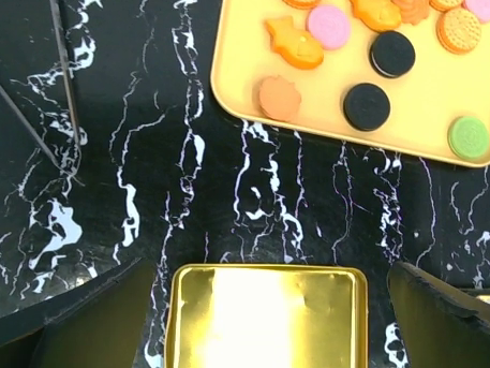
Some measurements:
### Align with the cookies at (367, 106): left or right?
right

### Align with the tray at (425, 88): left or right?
right

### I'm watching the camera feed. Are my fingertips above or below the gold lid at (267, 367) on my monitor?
above

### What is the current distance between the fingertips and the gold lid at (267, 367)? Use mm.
about 246 millimeters

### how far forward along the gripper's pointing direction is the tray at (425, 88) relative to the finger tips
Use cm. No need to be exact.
about 30 centimeters

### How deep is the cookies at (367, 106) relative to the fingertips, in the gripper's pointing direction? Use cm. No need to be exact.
about 26 centimeters

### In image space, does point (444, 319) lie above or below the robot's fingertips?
below

